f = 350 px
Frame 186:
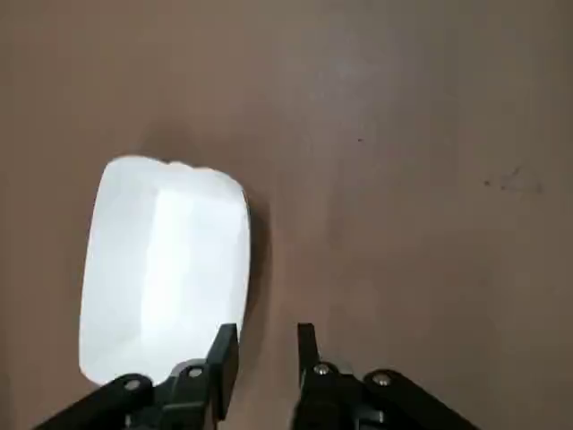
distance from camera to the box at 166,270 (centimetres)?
25.3
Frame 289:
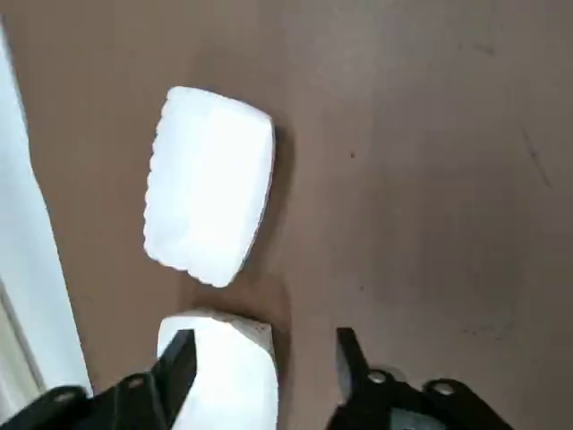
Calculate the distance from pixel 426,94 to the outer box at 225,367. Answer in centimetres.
25.1
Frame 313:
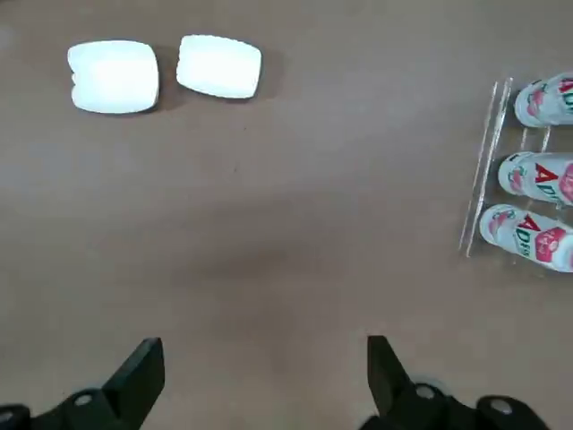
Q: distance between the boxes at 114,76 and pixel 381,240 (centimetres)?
52.7
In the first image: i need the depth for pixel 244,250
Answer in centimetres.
23.0
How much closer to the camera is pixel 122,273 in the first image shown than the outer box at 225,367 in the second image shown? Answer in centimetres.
4.0
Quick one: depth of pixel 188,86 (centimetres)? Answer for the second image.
26.2
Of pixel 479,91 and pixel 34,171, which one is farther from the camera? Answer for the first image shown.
pixel 34,171
